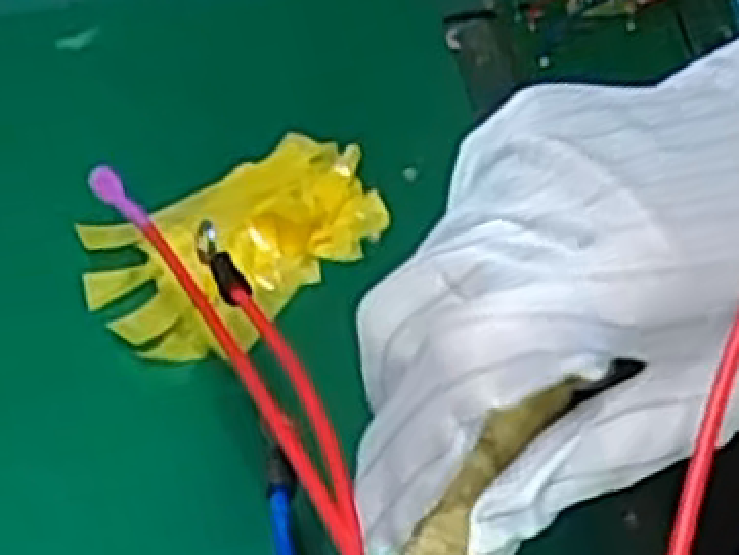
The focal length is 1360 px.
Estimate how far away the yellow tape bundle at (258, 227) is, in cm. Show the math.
Edges: (95, 312), (376, 189)
Real size ≈ 9.6 cm
Apparent size = √((376 − 95)² + (312 − 189)²) = 307 px
Distance = focal length × real size / apparent size = 1360 × 9.6 / 307 = 42.5 cm
